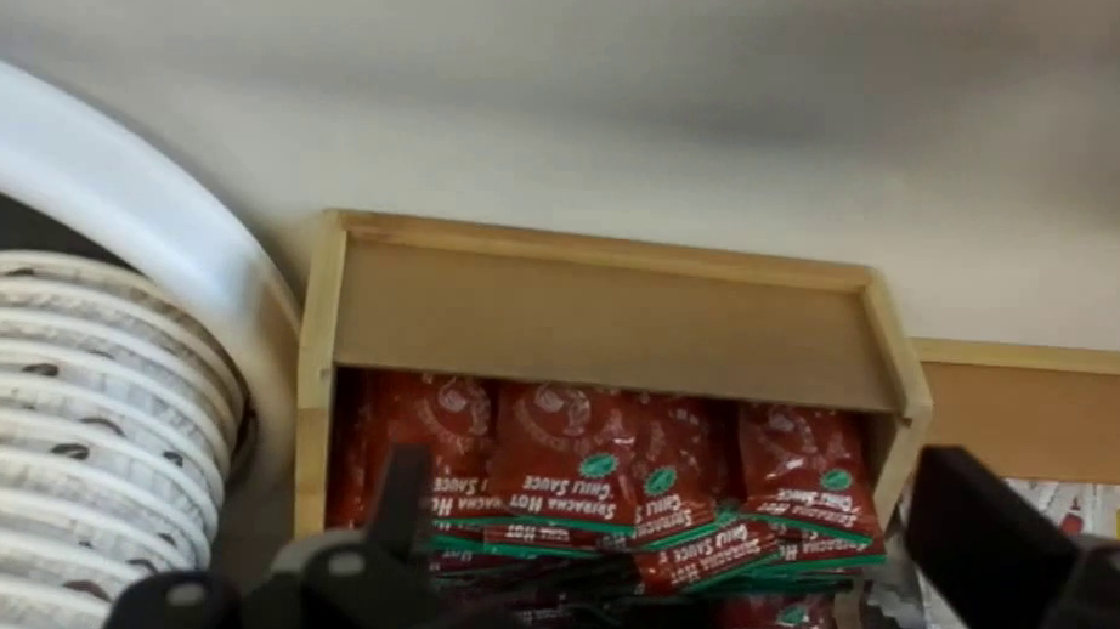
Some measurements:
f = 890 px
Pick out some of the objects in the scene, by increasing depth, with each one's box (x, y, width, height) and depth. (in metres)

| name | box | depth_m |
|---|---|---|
| red sauce packet | [490, 382, 148, 151] | 0.219 |
| red sauce packet | [364, 372, 141, 150] | 0.224 |
| red sauce packet | [482, 522, 145, 33] | 0.225 |
| red sauce packet | [630, 393, 98, 156] | 0.229 |
| red sauce packet | [737, 403, 145, 139] | 0.232 |
| red sauce packet | [634, 520, 147, 75] | 0.232 |
| wooden box | [295, 211, 637, 325] | 0.233 |
| red sauce packet | [426, 549, 102, 28] | 0.236 |
| red sauce packet | [324, 372, 51, 156] | 0.236 |
| red sauce packet | [756, 526, 130, 48] | 0.242 |

